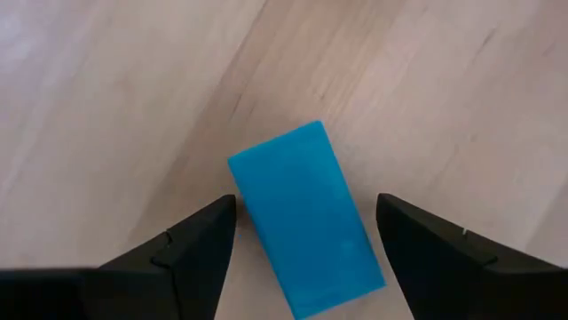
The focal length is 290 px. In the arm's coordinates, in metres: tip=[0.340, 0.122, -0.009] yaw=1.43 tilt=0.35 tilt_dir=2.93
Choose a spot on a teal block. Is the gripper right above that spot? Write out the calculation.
Teal block: at (305, 218)
Where the gripper would land: (310, 207)
Error right in the picture ≈ -0.004 m
Error up in the picture ≈ -0.003 m
Picture right, in the arm's axes = (cos(yaw), sin(yaw)) = (cos(1.43), sin(1.43)) = (0.140, 0.990)
Picture up, in the arm's axes = (-sin(yaw), cos(yaw)) = (-0.990, 0.140)
Move = error right × picture right + error up × picture up = -0.004 × (0.140, 0.990) + (-0.003) × (-0.990, 0.140) = (0.002, -0.004) m
Goal = tip + move = (0.340, 0.122) + (0.002, -0.004) = (0.342, 0.118) m
Distance to move = √(0.002² + (-0.004)²) = 0.004 m
Lined up (within 0.02 m)? 0.004 < 0.02, so yes
